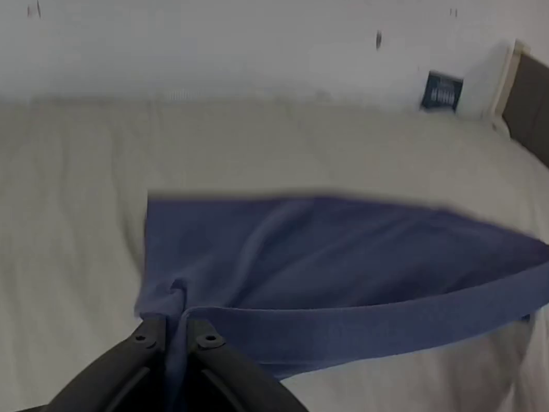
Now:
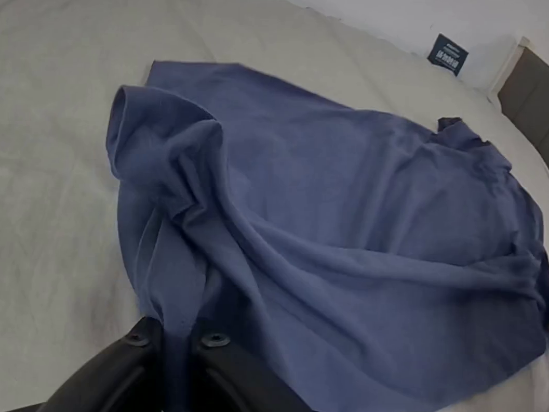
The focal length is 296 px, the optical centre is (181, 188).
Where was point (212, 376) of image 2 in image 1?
on the gripper
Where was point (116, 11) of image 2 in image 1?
[33, 223]
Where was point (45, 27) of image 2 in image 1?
out of view
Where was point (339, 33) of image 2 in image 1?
[317, 137]
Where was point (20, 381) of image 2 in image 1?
out of view
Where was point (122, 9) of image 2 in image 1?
[41, 214]
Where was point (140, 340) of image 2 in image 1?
on the gripper
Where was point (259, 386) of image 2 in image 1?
on the gripper
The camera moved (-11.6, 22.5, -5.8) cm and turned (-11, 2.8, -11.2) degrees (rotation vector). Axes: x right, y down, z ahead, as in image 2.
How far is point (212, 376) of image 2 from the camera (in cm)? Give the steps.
Match in image 1: it moves with the camera, so can't triangulate
Depth by eye ≈ 6.8 cm
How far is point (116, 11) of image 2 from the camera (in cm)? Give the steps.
Match in image 1: (33, 223)
Lens distortion: too large to triangulate
Depth by eye ≈ 42.6 cm
